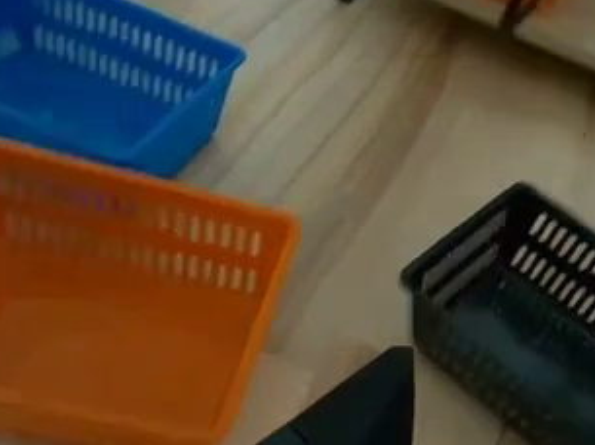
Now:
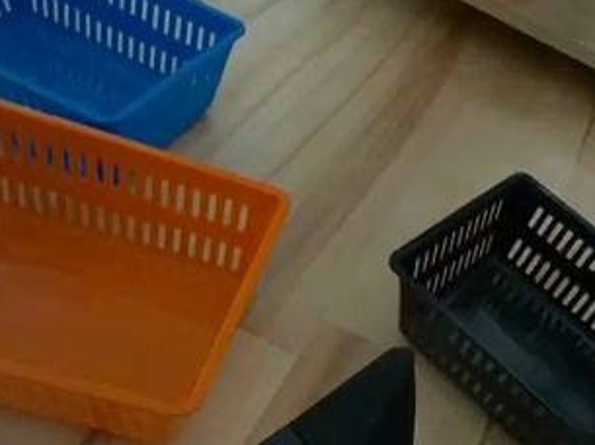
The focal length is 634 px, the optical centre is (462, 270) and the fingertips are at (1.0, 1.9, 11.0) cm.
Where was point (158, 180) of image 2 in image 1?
[173, 212]
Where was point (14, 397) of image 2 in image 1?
[48, 431]
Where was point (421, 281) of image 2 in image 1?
[430, 294]
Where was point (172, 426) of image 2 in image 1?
out of view
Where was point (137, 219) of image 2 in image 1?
[154, 250]
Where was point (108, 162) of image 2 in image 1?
[123, 198]
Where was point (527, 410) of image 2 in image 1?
[538, 415]
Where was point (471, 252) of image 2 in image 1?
[477, 262]
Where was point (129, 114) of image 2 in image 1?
[141, 149]
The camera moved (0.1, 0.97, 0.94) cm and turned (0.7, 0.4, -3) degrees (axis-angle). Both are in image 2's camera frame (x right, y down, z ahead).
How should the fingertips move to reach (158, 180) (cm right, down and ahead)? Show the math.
Match in image 1: (173, 212)
Lens distortion: small
With the camera's turn undone = (173, 212) rotated by (-0.7, -0.4, 3) degrees = (171, 204)
Disparity in y = 204 − 180 = 24 px
Pixels from centre = 204 − 270 = -66 px
Depth = (focal length × move down − pixels from centre × move ahead) / disparity = (634 × 0.97 − (-66) × 0.94) / 24 = (614.98 − (-62.04)) / 24 = 677.02 / 24 = 28.2 cm
Right of the camera = (x − centre x) × depth / focal length = (158 − 462) × 28.2 / 634 = -13.5 cm
Down from the camera = (y − centre y) × depth / focal length = (180 − 270) × 28.2 / 634 = -4.0 cm
Offset = (right, down, depth) − fingertips = (-13.5, -4.0, 28.2) − (1.0, 1.9, 11.0) = (-14.5, -5.9, 17.2) cm
Between the fingers? no
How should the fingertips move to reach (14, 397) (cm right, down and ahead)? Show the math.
Match in image 1: (48, 431)
Lens distortion: small
With the camera's turn undone = (48, 431) rotated by (-0.7, -0.4, 3) degrees = (32, 418)
Disparity in y = 418 − 397 = 21 px
Pixels from centre = 418 − 270 = 148 px
Depth = (focal length × move down − pixels from centre × move ahead) / disparity = (634 × 0.97 − 148 × 0.94) / 21 = (614.98 − 139.12) / 21 = 475.86 / 21 = 22.7 cm
Right of the camera ≈ -16.3 cm
Down from the camera ≈ 4.6 cm
Offset = (right, down, depth) − fingertips = (-16.3, 4.6, 22.7) − (1.0, 1.9, 11.0) = (-17.3, 2.7, 11.7) cm
Between the fingers? no
